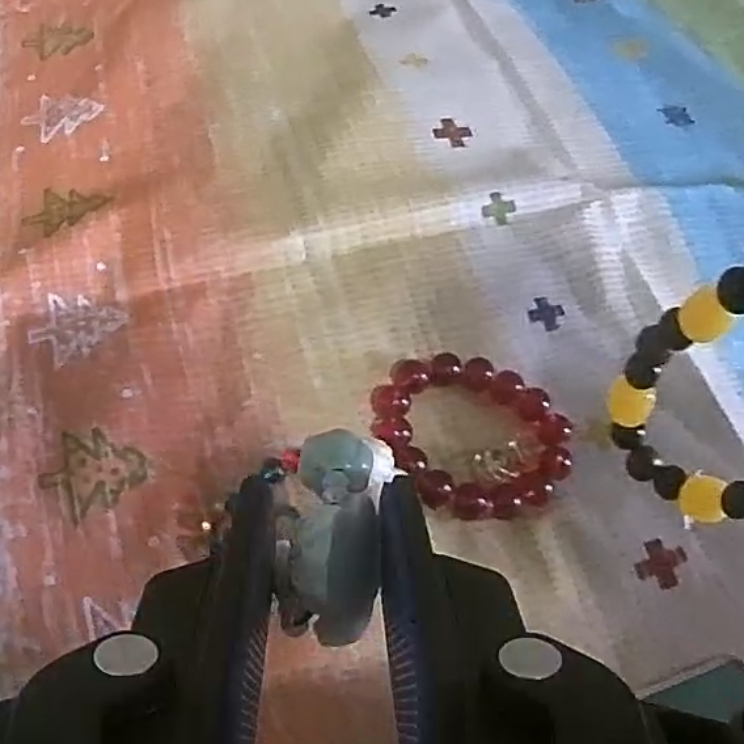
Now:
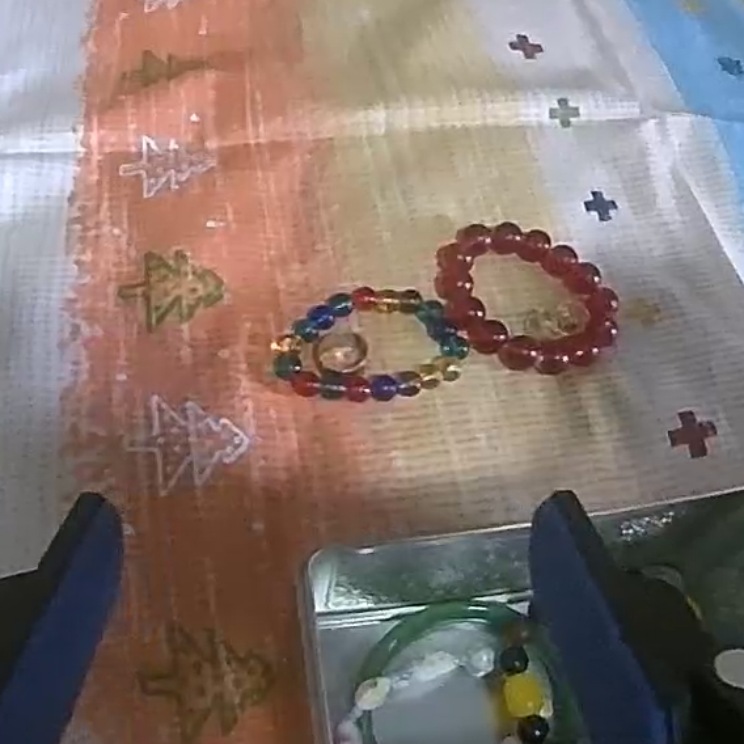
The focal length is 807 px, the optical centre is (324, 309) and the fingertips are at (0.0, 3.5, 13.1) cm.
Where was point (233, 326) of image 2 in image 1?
[161, 508]
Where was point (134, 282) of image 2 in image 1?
[53, 469]
